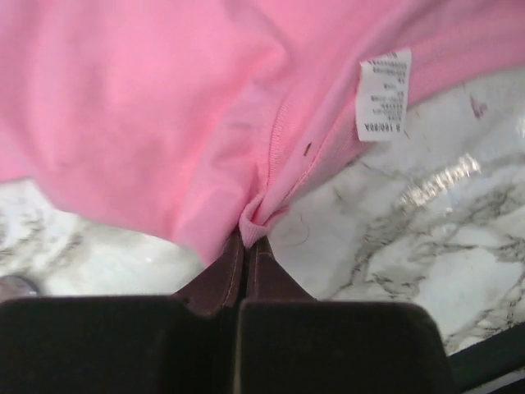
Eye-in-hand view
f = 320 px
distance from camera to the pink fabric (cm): 17.1
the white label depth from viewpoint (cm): 15.2
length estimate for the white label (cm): 4.0
